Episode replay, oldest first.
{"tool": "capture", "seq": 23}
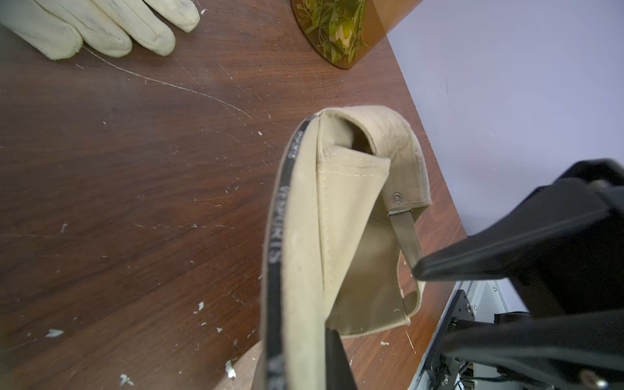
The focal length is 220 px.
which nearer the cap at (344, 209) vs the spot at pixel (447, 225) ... cap at (344, 209)
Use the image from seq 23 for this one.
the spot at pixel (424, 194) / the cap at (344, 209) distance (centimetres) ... 6.4
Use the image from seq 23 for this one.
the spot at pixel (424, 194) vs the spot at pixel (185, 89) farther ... spot at pixel (185, 89)
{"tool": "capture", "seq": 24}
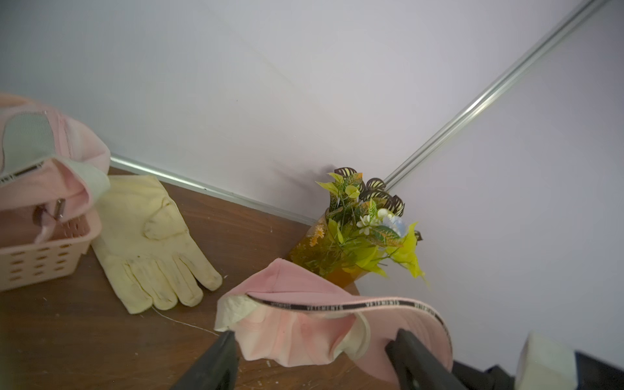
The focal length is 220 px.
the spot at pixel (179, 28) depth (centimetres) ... 31.2
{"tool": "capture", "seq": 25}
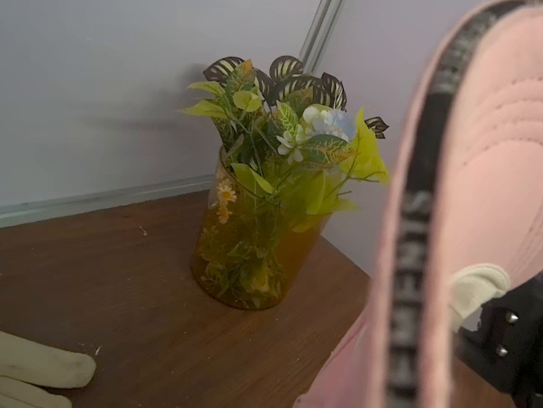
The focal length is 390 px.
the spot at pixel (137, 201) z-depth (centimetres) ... 64.4
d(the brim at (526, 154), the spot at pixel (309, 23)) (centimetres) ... 67.8
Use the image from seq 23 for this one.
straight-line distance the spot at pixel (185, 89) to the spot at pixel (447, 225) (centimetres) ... 54.7
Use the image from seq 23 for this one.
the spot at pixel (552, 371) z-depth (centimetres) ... 10.0
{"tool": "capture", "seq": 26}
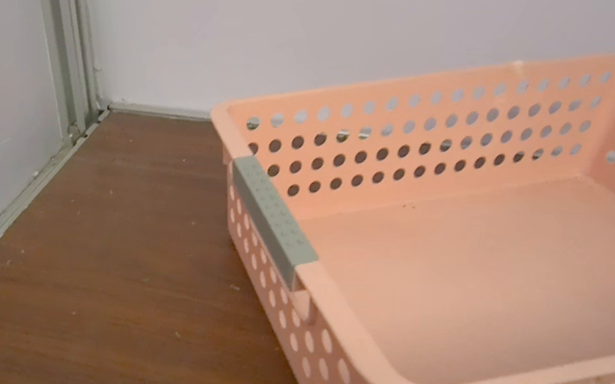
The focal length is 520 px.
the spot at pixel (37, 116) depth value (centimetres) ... 45.1
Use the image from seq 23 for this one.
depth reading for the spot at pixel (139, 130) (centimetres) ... 17.9
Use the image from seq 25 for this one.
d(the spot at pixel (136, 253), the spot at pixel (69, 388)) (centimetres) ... 19.0
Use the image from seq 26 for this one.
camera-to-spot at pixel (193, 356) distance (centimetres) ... 26.2
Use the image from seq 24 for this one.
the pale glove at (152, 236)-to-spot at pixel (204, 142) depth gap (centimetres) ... 9.6
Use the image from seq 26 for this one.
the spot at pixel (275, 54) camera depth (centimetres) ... 49.2
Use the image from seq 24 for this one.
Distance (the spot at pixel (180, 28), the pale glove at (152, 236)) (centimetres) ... 29.2
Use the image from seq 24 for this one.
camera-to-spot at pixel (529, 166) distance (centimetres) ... 50.2
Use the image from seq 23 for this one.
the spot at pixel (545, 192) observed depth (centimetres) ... 10.6
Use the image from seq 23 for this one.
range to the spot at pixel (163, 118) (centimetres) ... 19.2
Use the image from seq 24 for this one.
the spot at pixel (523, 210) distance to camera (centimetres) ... 49.5
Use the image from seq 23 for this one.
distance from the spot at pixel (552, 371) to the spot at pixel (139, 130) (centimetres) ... 29.6
